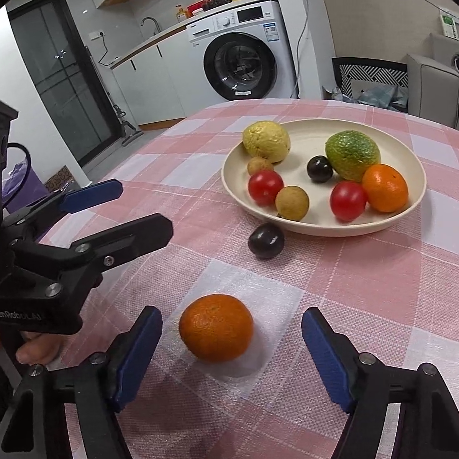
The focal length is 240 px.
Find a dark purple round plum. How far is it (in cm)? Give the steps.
Pixel: (266, 240)
Edges: (253, 253), (281, 229)
Apparent size = √((281 − 253)² + (253 − 229)²) = 37 px
Actual size ≈ 2.5 cm
Distance = focal length × actual size ÷ apparent size = 240 × 2.5 ÷ 37 = 16.2 cm
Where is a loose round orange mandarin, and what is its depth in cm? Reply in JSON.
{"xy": [216, 327], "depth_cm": 11.1}
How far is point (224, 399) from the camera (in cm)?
11.4
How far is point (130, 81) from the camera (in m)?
1.593
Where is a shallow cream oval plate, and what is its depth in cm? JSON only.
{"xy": [309, 137], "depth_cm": 25.5}
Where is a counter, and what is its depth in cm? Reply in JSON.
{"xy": [431, 293], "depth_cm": 11.3}
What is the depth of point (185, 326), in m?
0.116
